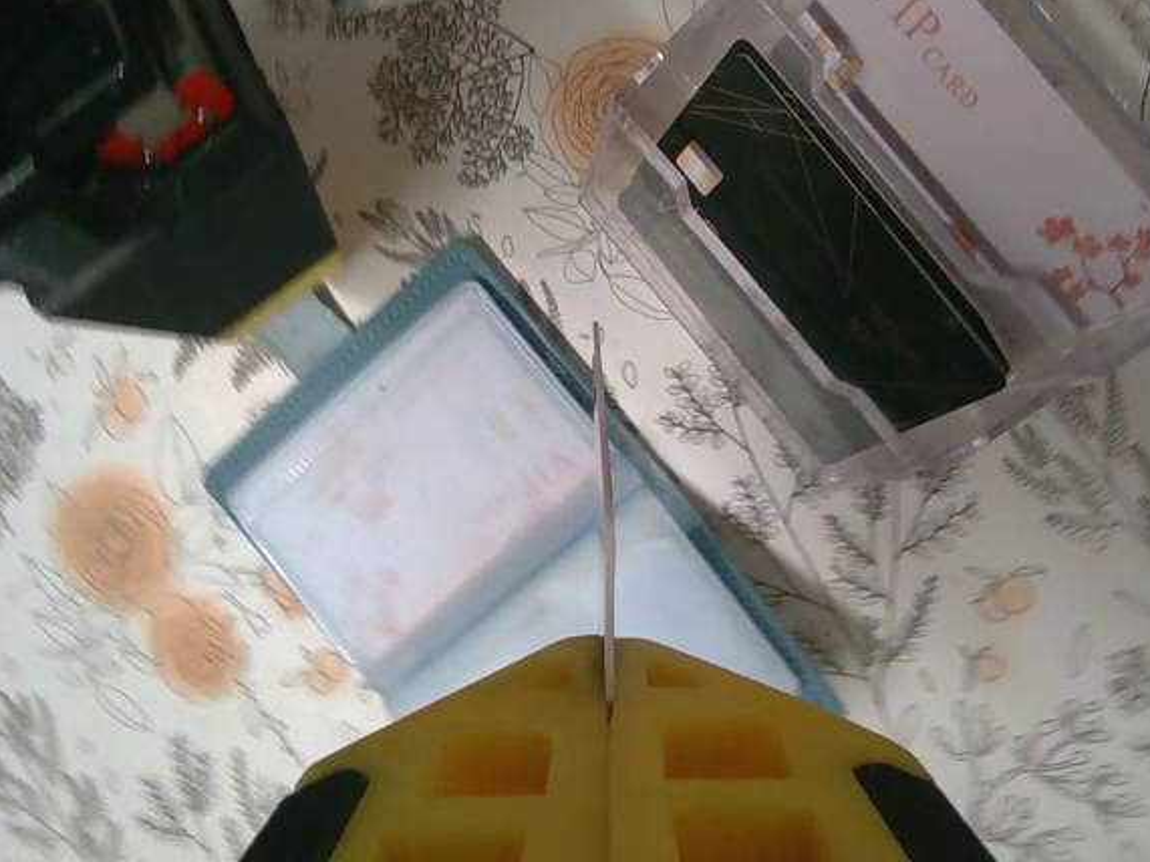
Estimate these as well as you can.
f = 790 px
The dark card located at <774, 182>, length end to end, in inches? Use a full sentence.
Physically, the dark card located at <774, 182> is about 3.4 in in length.
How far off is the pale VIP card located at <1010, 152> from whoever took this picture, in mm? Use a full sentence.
In this image, the depth of the pale VIP card located at <1010, 152> is roughly 146 mm.
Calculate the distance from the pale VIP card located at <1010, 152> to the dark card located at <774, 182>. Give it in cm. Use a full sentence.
The segment joining the pale VIP card located at <1010, 152> and the dark card located at <774, 182> has a length of 4.4 cm.
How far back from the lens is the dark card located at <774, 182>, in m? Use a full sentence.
Measured from the camera, the dark card located at <774, 182> is 0.165 m away.
